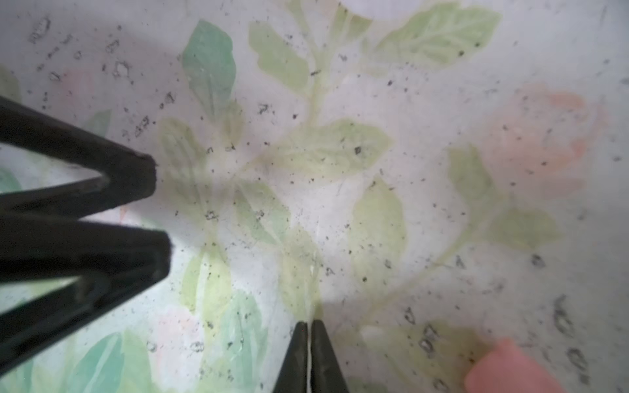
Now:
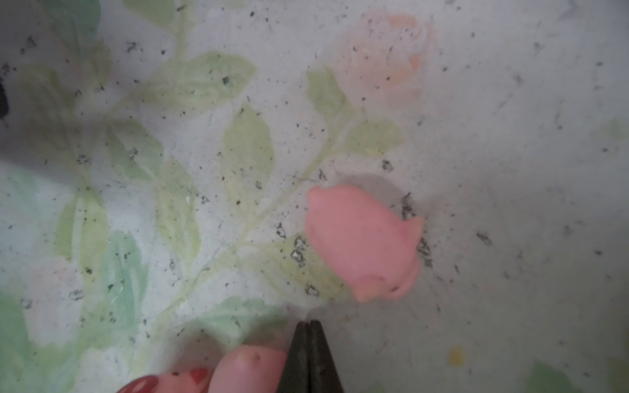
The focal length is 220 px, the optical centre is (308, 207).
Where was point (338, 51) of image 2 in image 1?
[485, 129]
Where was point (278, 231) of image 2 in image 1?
[407, 316]
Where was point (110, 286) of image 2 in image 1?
[230, 344]
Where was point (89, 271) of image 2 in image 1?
[211, 326]
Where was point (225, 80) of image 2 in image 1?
[357, 149]
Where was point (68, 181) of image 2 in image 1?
[196, 234]
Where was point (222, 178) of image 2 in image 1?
[349, 251]
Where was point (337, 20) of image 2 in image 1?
[486, 95]
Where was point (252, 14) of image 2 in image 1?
[389, 83]
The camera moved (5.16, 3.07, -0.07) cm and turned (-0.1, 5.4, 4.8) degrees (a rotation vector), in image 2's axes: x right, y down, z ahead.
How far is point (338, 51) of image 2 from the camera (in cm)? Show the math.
In image 1: (485, 129)
Lens distortion: small, but non-square pixels can throw off triangulation
Depth by eye ≈ 10.5 cm
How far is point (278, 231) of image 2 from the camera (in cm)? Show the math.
In image 1: (407, 316)
Lens distortion: small, but non-square pixels can throw off triangulation
Depth by eye ≈ 10.2 cm
